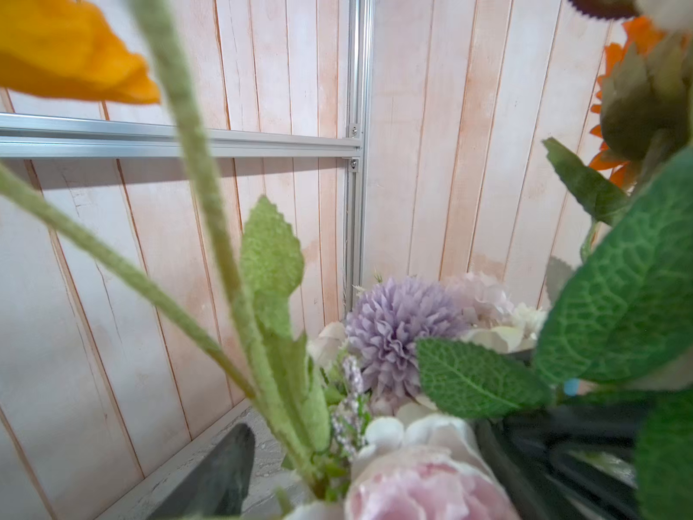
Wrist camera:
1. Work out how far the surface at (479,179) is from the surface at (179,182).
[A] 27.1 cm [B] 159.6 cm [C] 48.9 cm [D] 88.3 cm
[C]
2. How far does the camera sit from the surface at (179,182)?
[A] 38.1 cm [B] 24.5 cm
[A]
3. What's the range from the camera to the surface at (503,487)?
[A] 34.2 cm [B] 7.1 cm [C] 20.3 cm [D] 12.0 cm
[B]
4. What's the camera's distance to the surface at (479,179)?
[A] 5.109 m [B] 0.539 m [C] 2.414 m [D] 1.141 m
[B]
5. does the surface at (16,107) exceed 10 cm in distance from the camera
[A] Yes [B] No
[A]
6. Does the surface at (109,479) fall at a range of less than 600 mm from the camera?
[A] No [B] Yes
[B]
